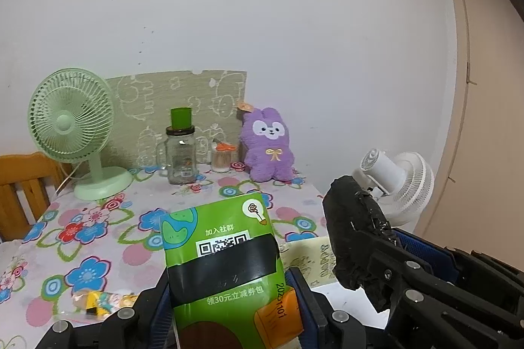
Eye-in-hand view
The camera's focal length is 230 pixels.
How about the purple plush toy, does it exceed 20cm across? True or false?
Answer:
False.
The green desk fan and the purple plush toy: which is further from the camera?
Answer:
The purple plush toy lies farther out.
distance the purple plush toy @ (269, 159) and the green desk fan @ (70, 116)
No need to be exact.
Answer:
Roughly 48cm in a straight line.
